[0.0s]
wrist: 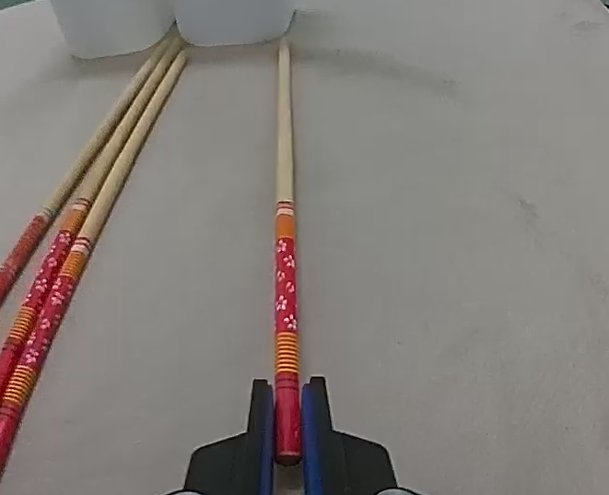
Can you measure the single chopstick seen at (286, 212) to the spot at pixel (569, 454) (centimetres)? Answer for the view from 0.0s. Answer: About 11.3 cm
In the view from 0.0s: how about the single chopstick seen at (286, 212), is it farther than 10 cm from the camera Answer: Yes
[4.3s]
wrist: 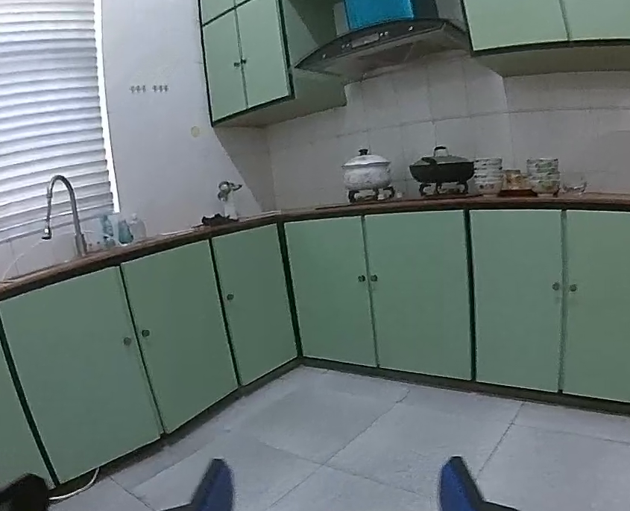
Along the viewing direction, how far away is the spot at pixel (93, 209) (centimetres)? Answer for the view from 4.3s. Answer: About 205.0 cm
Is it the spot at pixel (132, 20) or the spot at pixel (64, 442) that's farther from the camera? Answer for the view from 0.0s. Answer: The spot at pixel (132, 20)
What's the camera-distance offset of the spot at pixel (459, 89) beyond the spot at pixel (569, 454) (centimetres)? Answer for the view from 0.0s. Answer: About 12.3 cm
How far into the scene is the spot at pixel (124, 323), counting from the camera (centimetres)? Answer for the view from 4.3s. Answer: About 156.7 cm
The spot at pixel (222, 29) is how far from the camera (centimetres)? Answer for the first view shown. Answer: About 29.6 cm
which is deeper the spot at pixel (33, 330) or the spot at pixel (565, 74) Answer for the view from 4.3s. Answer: The spot at pixel (565, 74)
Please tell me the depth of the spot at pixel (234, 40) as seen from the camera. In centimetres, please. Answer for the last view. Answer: About 236.6 cm
